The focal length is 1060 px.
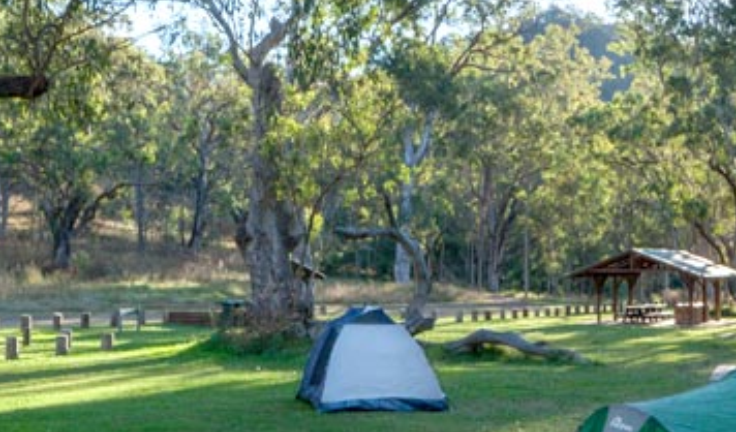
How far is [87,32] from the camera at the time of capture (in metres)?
10.7

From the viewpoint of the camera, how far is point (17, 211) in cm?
7290

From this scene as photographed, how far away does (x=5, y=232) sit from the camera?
6206 centimetres

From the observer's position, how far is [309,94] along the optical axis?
2495 centimetres

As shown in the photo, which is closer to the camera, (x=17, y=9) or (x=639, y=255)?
(x=17, y=9)

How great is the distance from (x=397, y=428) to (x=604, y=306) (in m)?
39.0

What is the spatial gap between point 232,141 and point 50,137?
8228 millimetres

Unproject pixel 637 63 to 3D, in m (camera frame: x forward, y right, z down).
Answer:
(38.79, 9.81, -5.53)

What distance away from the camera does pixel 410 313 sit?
2626cm

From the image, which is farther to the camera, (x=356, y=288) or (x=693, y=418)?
(x=356, y=288)

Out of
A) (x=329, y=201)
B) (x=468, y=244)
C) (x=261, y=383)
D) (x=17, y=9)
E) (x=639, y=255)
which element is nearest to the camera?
(x=17, y=9)

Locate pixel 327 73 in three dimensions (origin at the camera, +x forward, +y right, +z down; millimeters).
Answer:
(20385, -768, -2702)

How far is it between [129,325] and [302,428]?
2056 cm

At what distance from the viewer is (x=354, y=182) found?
28.8 m

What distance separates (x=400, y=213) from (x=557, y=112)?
1191cm

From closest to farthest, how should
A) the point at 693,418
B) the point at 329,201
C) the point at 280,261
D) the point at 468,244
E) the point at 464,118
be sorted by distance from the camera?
the point at 693,418
the point at 280,261
the point at 329,201
the point at 464,118
the point at 468,244

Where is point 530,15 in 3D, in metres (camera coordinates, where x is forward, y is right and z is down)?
(35.29, 5.35, -6.57)

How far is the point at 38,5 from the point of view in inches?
396

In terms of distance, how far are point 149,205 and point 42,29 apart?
5775 cm

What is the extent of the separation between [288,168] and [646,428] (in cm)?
1763

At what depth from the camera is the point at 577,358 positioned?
20.6 meters

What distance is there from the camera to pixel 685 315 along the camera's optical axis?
3693 centimetres

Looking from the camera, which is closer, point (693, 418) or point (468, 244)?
point (693, 418)
